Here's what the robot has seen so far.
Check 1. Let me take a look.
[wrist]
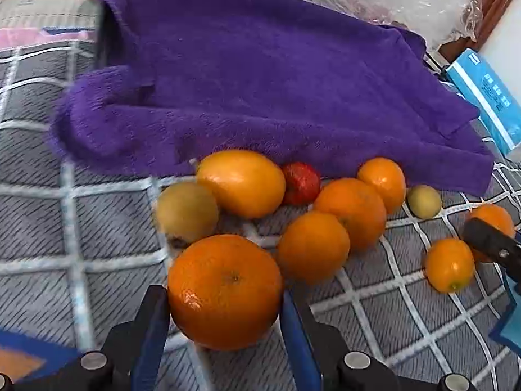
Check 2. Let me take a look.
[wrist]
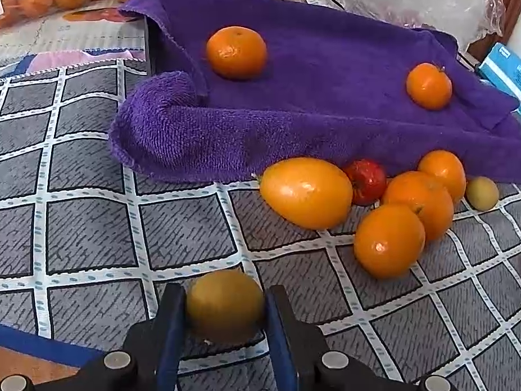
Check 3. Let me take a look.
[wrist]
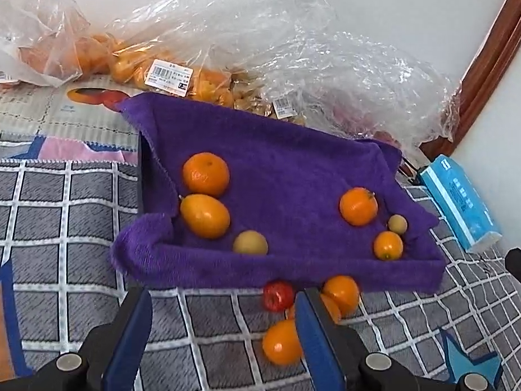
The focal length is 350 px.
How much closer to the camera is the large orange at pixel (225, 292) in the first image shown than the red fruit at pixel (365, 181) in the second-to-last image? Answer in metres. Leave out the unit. 0.053
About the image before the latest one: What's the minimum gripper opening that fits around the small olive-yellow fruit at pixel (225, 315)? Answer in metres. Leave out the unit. 0.025
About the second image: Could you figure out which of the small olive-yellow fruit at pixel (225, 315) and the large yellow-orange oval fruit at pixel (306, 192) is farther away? large yellow-orange oval fruit
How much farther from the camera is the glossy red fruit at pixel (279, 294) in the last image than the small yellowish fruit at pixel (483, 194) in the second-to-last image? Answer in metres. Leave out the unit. 0.064
